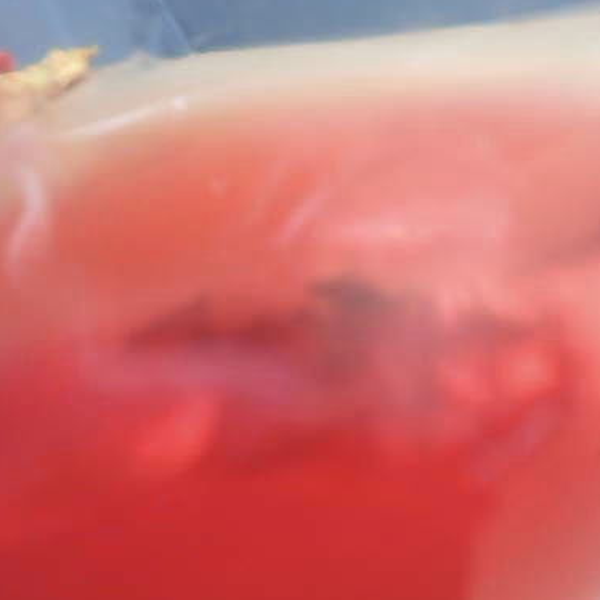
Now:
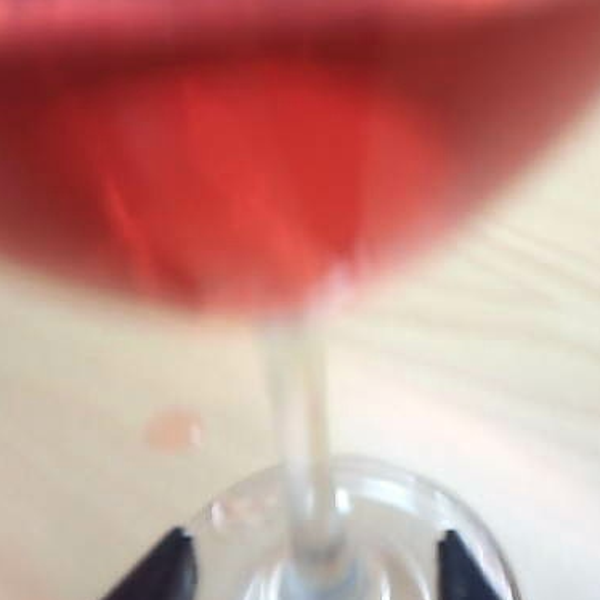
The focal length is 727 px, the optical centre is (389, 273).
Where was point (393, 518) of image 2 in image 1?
out of view
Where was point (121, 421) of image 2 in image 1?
out of view
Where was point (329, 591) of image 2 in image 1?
out of view
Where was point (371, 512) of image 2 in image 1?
out of view
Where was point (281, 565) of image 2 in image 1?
out of view
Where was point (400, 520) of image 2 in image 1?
out of view
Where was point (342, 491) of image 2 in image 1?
out of view
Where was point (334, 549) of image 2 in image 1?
out of view
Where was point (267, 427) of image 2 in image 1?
out of view
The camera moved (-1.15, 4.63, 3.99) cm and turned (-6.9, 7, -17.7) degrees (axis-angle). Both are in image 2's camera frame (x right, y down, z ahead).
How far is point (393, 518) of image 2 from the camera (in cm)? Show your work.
In image 1: out of view, so can't triangulate
Depth by eye ≈ 15.6 cm
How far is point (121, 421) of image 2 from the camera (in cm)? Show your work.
In image 1: out of view, so can't triangulate
Depth by eye ≈ 17.7 cm
